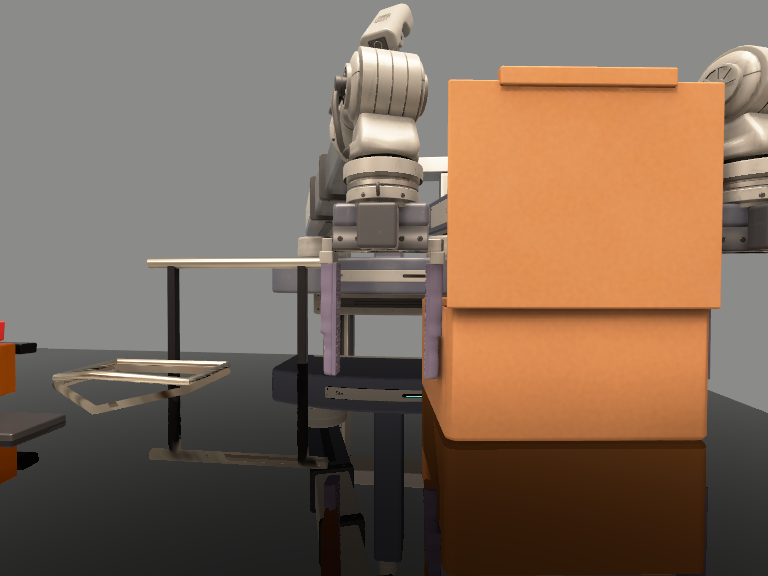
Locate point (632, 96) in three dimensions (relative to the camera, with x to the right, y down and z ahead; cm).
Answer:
(19.6, -15.1, 30.9)

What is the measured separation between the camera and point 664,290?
1.025 ft

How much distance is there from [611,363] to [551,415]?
0.07 meters

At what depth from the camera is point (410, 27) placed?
1105mm

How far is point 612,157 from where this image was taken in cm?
31.0

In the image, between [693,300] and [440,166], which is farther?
[440,166]

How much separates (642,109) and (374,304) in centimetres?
90.5

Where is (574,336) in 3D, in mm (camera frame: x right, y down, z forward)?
(154, 39, 318)

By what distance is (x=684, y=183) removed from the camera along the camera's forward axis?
1.020 ft

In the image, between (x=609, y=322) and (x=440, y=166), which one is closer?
(x=609, y=322)

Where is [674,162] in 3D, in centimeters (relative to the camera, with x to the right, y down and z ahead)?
(23.0, -9.9, 31.1)

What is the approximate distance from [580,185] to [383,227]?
0.16 meters

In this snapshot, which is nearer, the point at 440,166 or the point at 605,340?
the point at 605,340

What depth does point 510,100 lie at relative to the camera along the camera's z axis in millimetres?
308

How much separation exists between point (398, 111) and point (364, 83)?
3.5cm

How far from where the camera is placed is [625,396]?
32.0 centimetres

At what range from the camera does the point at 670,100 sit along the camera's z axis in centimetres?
31.0

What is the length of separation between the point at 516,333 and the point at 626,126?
18.5cm

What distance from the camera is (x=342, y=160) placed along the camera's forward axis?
0.45m

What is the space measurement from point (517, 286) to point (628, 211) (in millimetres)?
106

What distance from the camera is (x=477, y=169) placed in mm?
308
